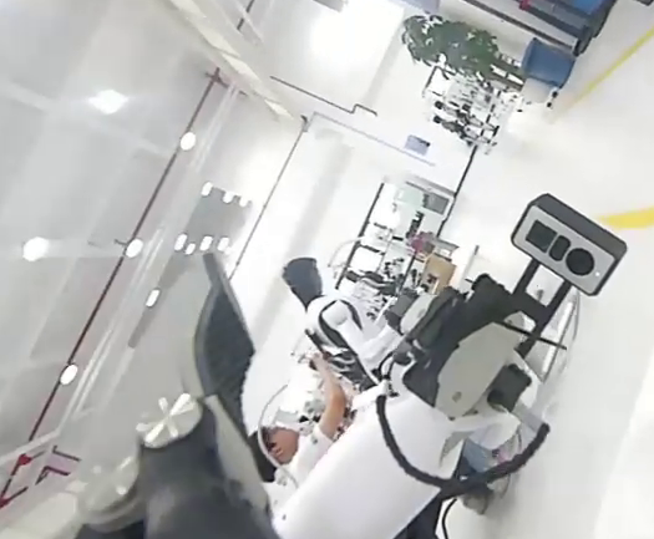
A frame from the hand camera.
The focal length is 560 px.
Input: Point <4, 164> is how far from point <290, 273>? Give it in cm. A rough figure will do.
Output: 383 centimeters.
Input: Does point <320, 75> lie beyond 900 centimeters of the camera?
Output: No.
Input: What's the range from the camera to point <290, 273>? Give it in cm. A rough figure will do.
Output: 331 centimeters.
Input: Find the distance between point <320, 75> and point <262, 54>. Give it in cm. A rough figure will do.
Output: 77 centimeters.
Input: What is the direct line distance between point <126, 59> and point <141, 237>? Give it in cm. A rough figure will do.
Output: 216 centimeters.
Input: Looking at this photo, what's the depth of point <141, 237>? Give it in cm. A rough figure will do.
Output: 778 centimeters.
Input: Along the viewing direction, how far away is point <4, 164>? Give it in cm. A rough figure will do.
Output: 598 centimeters.
